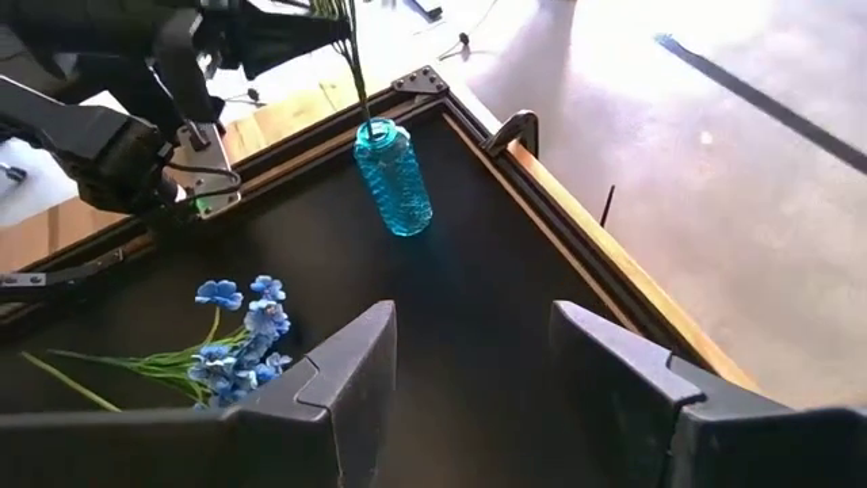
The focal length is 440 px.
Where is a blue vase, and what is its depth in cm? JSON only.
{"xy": [386, 160], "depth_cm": 40.5}
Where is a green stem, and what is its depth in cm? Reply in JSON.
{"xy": [31, 358], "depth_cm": 47.5}
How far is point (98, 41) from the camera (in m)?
0.285
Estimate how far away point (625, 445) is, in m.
0.073
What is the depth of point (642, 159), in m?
1.585
